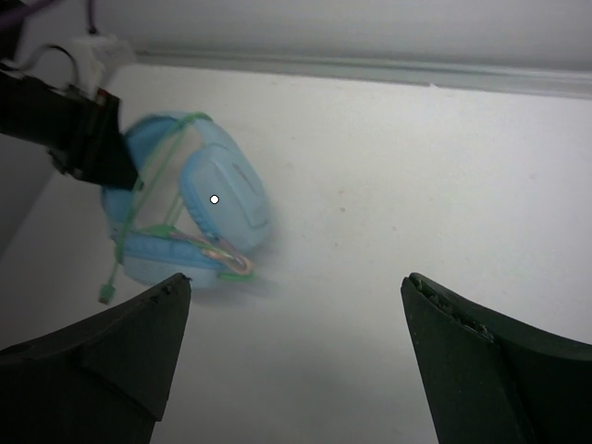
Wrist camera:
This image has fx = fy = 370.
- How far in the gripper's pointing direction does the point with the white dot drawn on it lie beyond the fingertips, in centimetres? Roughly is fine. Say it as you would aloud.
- Sixteen centimetres.
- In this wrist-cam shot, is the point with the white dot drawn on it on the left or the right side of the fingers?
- Left.
